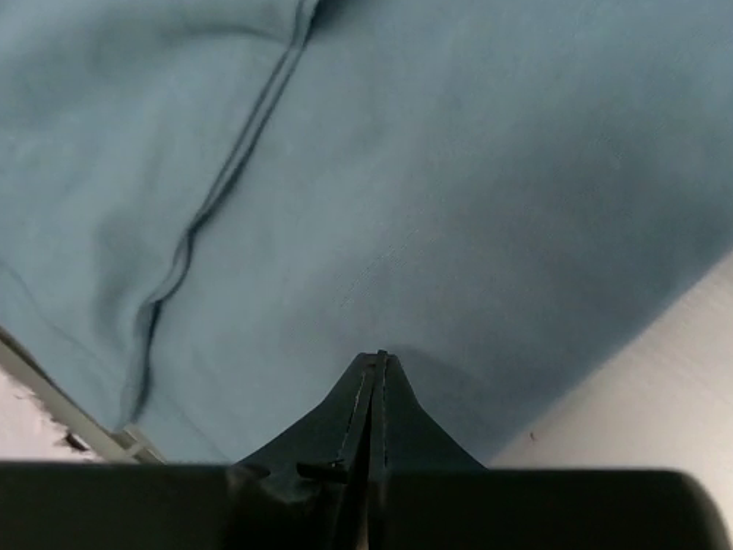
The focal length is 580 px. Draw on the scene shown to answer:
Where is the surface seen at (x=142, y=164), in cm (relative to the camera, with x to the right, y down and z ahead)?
(-6.8, -3.4, 18.1)

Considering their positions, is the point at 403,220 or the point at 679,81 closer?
the point at 679,81

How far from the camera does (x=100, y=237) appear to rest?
0.199m

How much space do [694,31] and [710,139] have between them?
0.022 metres

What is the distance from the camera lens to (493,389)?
6.01 inches

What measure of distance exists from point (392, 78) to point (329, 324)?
0.071 meters

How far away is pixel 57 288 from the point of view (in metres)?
0.212

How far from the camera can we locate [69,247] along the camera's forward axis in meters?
0.207

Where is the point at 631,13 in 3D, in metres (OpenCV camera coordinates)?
(0.054, -0.053, 0.116)

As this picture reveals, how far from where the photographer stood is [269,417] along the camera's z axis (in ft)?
0.627

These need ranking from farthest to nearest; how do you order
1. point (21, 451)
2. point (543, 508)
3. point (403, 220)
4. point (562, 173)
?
point (21, 451) → point (403, 220) → point (562, 173) → point (543, 508)

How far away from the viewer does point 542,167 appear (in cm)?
13.2

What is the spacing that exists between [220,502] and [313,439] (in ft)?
0.184

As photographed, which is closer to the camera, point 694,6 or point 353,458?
point 353,458

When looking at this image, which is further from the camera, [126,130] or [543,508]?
[126,130]

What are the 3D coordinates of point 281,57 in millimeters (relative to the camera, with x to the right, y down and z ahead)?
(-22, -56, 153)

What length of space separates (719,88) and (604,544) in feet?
0.375

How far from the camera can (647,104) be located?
119 mm

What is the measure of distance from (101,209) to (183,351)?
54 mm

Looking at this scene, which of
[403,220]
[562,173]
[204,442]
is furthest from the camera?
[204,442]

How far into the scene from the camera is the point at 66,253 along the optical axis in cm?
20.8

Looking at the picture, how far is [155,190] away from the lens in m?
0.182

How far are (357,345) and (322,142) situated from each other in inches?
2.29
